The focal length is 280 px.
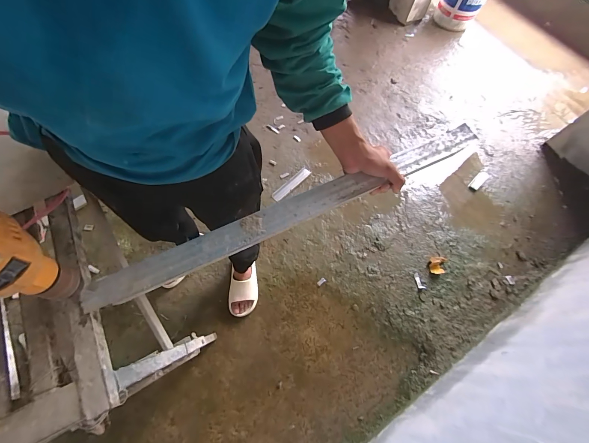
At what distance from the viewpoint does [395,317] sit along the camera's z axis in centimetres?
119.0

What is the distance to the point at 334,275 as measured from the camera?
126.0cm

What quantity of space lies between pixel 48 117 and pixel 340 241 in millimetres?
1179

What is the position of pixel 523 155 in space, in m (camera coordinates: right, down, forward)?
(1.295, -0.373, 1.654)

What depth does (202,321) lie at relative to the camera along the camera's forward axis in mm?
1139

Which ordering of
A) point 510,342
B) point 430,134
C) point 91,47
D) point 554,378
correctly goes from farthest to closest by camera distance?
point 430,134 → point 510,342 → point 554,378 → point 91,47

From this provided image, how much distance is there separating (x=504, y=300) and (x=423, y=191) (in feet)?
1.916

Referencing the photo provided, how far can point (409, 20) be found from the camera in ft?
6.380

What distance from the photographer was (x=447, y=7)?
1890 millimetres

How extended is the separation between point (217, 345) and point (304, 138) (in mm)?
1095

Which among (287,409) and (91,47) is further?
(287,409)

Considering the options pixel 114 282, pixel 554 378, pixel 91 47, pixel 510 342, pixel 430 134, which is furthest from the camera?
pixel 430 134

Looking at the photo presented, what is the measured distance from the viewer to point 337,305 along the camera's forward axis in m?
1.209

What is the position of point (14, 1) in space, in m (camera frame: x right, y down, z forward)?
(-0.169, -0.132, 0.163)

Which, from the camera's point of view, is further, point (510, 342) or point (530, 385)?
point (510, 342)

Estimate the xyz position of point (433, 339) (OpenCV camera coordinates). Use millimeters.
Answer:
(543, 462, 1146)

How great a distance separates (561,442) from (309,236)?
3.120 ft

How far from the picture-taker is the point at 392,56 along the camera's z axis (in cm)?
185.3

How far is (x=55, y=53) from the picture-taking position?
0.197 meters

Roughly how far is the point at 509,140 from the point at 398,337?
1.342 meters

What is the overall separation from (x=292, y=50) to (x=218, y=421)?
1.166 m

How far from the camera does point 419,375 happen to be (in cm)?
108.7

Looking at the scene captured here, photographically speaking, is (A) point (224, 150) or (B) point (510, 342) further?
(B) point (510, 342)
